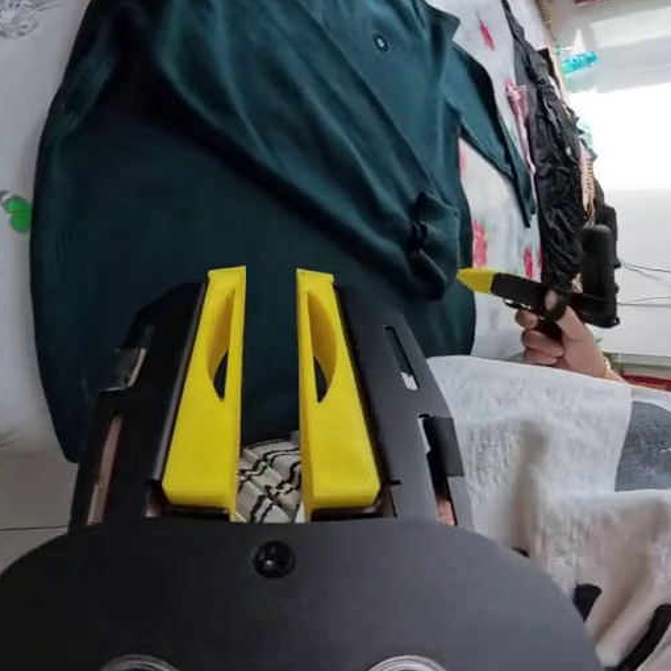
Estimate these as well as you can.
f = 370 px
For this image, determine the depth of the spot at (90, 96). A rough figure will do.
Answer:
19 cm
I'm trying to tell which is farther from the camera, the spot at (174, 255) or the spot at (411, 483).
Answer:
the spot at (174, 255)
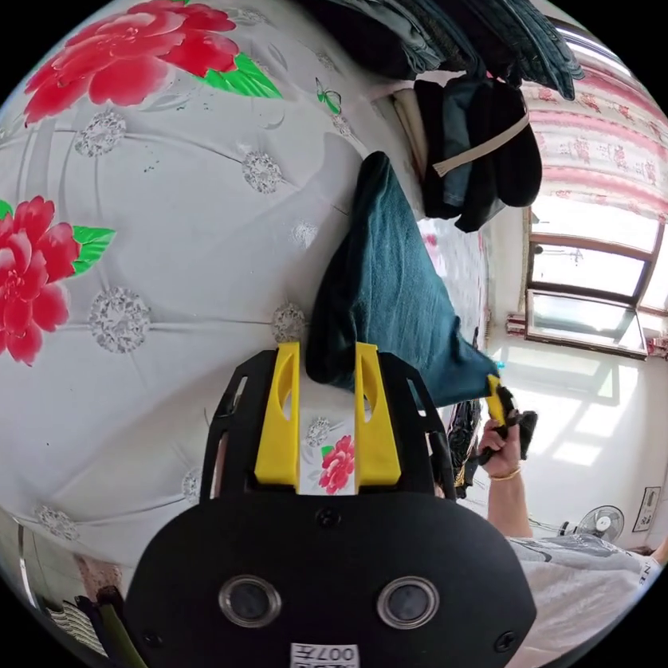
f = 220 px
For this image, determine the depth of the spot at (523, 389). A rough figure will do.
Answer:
212 cm
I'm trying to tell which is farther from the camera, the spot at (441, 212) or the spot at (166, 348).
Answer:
the spot at (441, 212)
